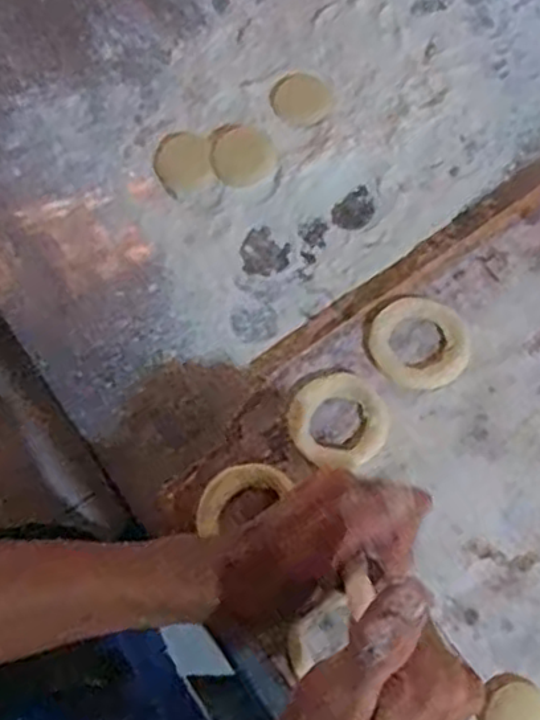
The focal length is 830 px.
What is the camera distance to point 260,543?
394mm

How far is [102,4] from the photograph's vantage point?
2.128 feet

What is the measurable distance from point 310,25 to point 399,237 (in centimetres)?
18.5

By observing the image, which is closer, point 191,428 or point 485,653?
point 485,653

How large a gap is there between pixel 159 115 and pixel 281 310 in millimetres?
179

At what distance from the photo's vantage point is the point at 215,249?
1.912 ft

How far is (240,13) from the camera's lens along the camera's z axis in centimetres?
63.9

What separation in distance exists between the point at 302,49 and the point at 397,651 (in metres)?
0.464

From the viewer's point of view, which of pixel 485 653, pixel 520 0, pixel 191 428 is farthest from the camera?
pixel 520 0

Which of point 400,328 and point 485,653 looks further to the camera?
point 400,328

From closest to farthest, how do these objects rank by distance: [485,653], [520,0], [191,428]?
[485,653] → [191,428] → [520,0]

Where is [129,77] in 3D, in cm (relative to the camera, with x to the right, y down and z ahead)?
(-10.6, -21.4, 62.6)

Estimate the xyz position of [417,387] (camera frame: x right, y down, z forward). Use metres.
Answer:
(0.094, 0.017, 0.525)

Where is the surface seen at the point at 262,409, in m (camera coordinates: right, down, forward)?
(-0.004, 0.031, 0.524)

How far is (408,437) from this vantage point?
51.6 centimetres

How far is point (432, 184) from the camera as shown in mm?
598

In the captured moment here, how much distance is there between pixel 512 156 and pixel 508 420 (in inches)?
8.38

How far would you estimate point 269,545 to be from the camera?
391mm

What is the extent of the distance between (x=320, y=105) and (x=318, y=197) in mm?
78

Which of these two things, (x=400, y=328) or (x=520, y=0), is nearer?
(x=400, y=328)

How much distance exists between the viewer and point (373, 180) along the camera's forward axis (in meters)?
0.588

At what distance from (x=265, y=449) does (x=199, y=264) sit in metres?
0.145

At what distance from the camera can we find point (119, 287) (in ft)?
1.883
